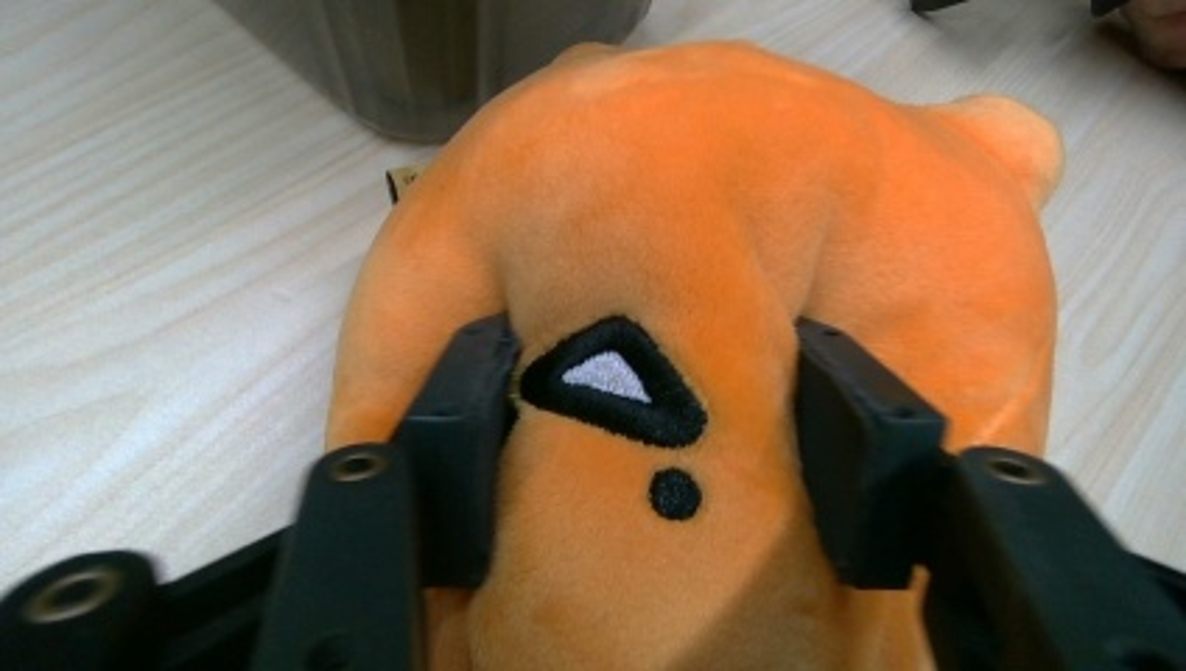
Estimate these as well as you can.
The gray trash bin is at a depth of 16.4 cm.
